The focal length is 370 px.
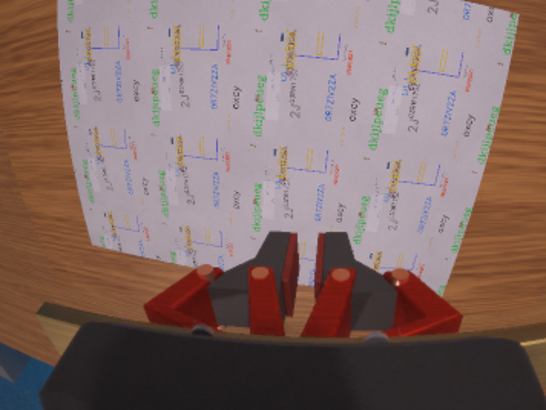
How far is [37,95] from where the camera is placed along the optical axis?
0.246m

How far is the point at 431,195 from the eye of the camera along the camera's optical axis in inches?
8.74

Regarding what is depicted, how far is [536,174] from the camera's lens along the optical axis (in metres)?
0.199

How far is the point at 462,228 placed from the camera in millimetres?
229

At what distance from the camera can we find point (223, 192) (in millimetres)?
251

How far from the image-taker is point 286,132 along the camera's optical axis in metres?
0.221

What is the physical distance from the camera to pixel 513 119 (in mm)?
185

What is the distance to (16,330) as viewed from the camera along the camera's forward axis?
0.459 metres

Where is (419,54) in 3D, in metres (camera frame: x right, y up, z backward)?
(0.079, 0.082, -0.181)

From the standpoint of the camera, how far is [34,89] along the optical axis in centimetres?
24.3
